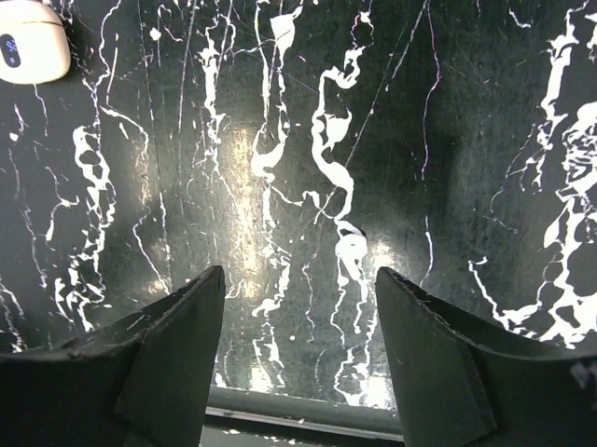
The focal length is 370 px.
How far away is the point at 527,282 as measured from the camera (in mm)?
220

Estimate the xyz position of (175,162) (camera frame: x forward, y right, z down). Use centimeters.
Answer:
(24.3, -8.4, -4.3)

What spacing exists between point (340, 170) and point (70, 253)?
0.724ft

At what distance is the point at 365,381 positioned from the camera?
0.864 feet

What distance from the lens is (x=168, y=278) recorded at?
0.271m

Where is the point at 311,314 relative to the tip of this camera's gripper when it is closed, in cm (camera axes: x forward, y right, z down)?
(10.7, 0.8, 4.1)

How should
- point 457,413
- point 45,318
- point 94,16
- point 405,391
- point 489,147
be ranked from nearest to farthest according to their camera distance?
point 457,413 < point 405,391 < point 489,147 < point 94,16 < point 45,318

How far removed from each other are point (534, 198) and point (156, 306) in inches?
8.06

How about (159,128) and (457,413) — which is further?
(159,128)

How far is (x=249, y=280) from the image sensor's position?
0.258 m

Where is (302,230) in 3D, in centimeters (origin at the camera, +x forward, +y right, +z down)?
(23.9, 0.0, 0.2)

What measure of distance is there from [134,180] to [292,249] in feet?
0.393

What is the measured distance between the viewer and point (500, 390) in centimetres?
5.4

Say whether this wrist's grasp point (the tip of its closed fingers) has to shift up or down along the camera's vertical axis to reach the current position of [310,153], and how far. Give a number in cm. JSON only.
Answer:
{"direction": "up", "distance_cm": 6.5}

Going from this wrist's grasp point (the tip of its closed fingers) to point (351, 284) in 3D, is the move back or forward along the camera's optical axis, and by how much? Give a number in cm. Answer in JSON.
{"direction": "forward", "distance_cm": 9.4}

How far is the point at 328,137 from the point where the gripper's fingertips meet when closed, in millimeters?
102

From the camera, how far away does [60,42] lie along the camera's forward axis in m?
0.221

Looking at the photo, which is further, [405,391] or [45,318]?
[45,318]

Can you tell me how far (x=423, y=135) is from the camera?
20.7 cm

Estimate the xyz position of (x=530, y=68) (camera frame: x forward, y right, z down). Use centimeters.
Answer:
(18.7, 11.8, -8.3)

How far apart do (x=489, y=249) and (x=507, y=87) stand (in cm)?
9.1

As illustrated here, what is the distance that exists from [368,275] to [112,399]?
191 millimetres

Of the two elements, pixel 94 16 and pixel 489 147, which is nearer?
pixel 489 147

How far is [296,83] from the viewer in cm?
21.3

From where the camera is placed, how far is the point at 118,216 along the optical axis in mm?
264

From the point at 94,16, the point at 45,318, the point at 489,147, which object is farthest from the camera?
the point at 45,318

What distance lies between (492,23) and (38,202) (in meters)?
0.323
